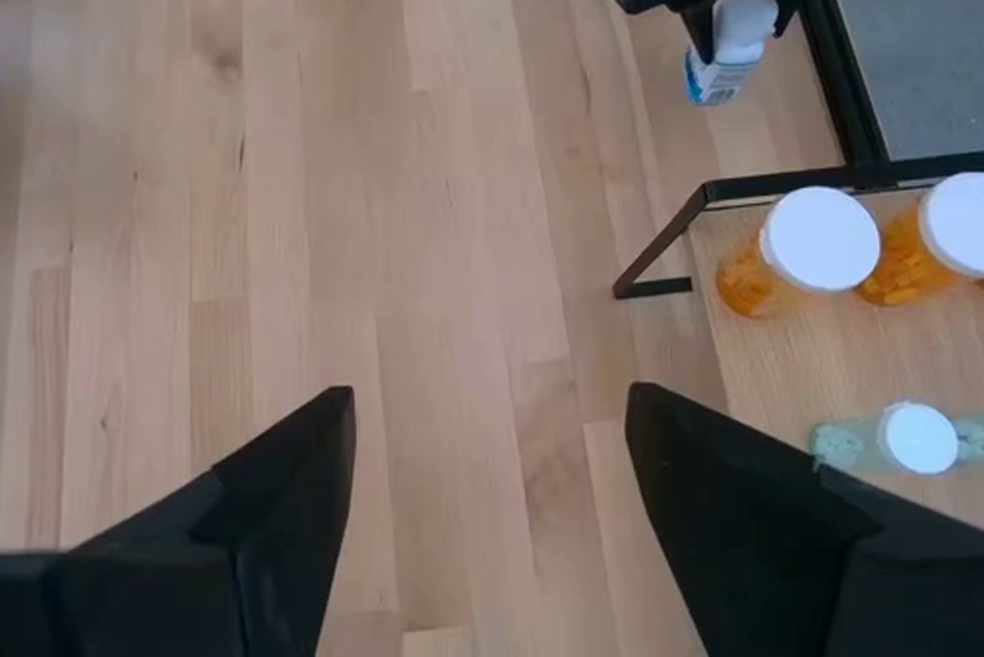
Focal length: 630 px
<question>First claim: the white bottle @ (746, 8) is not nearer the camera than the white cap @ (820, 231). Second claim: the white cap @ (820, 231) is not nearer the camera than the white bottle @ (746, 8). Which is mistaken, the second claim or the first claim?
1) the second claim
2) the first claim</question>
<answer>1) the second claim</answer>
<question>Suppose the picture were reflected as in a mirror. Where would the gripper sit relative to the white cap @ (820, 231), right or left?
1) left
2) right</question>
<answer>2) right</answer>
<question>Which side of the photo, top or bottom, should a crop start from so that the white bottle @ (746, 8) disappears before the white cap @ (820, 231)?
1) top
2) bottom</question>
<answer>1) top</answer>
